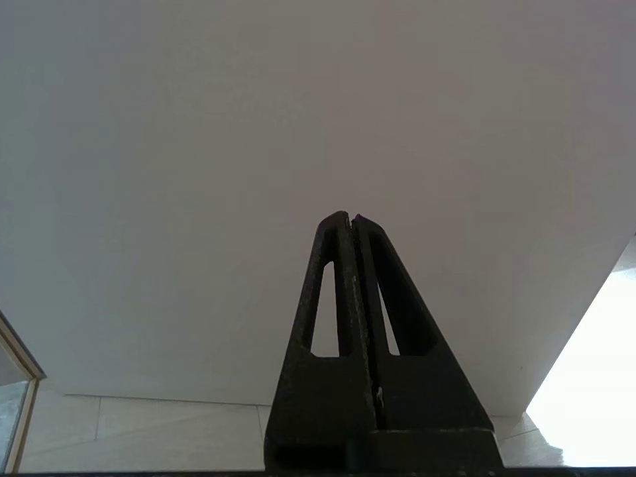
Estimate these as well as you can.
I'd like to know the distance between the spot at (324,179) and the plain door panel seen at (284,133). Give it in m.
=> 0.074 m
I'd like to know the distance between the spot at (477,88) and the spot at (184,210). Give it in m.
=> 0.369 m
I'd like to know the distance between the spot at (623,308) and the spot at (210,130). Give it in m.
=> 1.105 m
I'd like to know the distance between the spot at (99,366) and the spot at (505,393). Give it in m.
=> 0.755 m
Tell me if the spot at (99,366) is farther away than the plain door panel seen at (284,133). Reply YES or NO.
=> YES
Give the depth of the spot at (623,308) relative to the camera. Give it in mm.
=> 1083 mm
